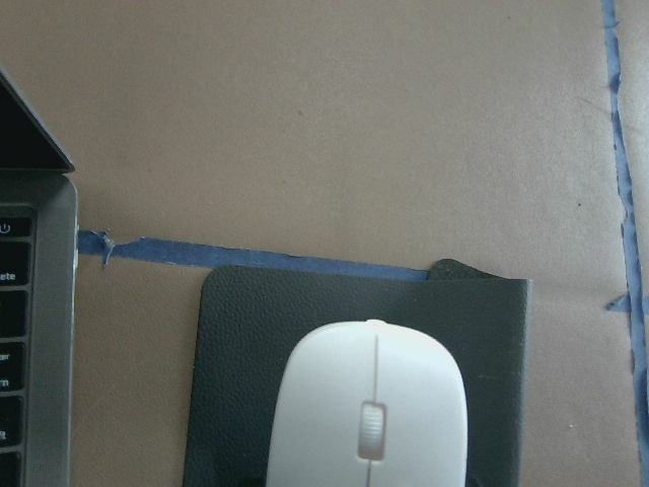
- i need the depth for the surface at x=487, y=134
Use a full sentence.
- Relative to the camera, the surface at x=487, y=134 sits at a depth of 25.5 centimetres.
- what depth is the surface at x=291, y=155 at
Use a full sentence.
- The camera is separated from the surface at x=291, y=155 by 22.2 centimetres.
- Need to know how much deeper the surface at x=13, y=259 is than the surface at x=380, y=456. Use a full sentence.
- From the viewpoint, the surface at x=13, y=259 is farther than the surface at x=380, y=456 by approximately 4.8 centimetres.
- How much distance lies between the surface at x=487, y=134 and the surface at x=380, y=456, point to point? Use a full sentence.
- The direct distance between the surface at x=487, y=134 and the surface at x=380, y=456 works out to 18.8 centimetres.
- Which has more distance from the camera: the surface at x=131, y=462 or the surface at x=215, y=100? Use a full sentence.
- Checking the surface at x=215, y=100 against the surface at x=131, y=462, the farther from the camera turns out to be the surface at x=215, y=100.
